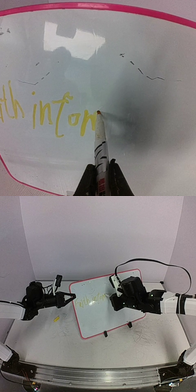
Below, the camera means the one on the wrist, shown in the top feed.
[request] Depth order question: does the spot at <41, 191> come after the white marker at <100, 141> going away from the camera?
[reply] Yes
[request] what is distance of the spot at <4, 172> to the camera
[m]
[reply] About 0.26 m from the camera.
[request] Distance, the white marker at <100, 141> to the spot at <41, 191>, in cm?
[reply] Just about 26 cm.
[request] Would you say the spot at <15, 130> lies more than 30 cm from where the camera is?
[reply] No
